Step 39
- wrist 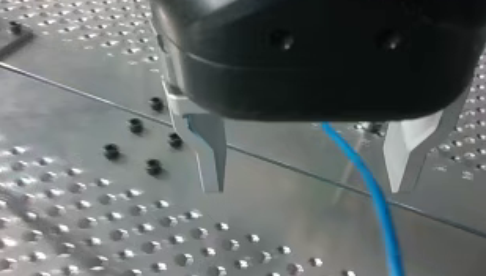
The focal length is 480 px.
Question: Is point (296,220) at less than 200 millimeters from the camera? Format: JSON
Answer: {"estimate": false}

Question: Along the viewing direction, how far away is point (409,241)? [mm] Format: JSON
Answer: {"estimate_mm": 297}

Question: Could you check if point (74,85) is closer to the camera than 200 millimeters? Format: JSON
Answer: {"estimate": false}

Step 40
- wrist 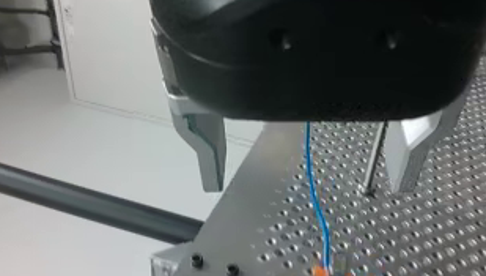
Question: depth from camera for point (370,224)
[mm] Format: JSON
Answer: {"estimate_mm": 441}

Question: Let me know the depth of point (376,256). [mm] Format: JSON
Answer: {"estimate_mm": 406}

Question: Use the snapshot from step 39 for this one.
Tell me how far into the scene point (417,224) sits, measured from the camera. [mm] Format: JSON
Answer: {"estimate_mm": 308}

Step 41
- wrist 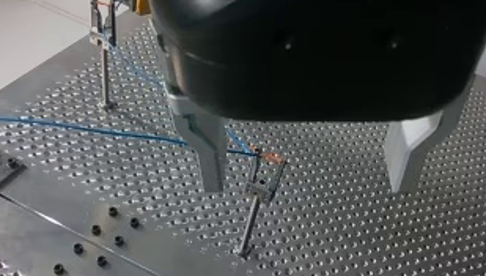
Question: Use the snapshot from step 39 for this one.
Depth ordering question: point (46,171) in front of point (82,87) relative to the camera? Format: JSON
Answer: {"estimate": true}

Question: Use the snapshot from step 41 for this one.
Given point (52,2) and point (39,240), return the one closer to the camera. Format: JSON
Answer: {"estimate": "point (39,240)"}

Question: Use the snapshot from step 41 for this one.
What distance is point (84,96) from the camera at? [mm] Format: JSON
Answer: {"estimate_mm": 719}

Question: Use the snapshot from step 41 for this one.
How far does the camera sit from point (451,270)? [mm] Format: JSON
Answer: {"estimate_mm": 599}

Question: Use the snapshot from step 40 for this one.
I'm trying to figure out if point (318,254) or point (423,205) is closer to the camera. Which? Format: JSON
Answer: {"estimate": "point (318,254)"}

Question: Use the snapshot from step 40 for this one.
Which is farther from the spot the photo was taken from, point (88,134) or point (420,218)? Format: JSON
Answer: {"estimate": "point (88,134)"}

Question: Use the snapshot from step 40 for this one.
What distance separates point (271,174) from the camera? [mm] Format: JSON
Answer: {"estimate_mm": 496}

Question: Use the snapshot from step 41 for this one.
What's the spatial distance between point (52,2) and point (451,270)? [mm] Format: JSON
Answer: {"estimate_mm": 1967}

